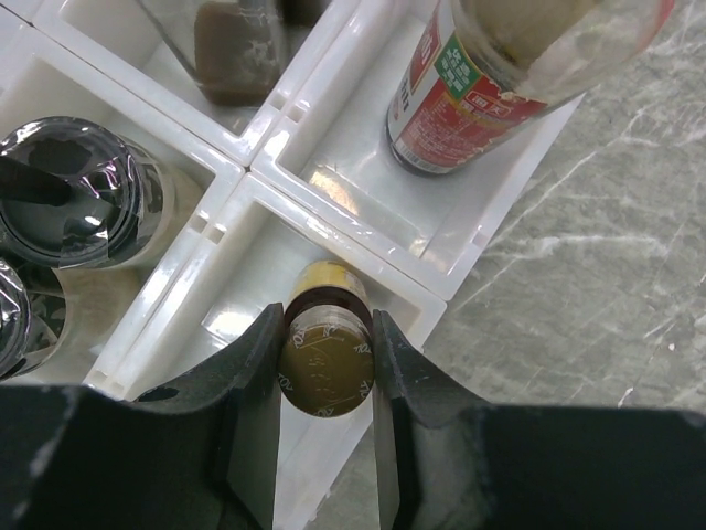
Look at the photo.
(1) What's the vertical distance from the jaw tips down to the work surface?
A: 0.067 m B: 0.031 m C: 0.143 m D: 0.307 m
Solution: C
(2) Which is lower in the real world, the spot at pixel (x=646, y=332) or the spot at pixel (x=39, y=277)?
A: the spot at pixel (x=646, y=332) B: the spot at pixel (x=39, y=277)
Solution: A
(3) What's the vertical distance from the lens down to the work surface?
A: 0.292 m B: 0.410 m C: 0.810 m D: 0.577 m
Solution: A
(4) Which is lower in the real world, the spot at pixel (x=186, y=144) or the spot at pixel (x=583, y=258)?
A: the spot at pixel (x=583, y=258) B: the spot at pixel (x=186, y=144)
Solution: A
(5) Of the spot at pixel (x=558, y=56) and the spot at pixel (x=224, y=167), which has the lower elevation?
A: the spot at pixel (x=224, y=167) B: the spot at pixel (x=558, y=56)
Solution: A
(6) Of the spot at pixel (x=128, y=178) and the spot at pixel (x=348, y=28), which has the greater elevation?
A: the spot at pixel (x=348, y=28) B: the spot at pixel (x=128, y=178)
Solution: B
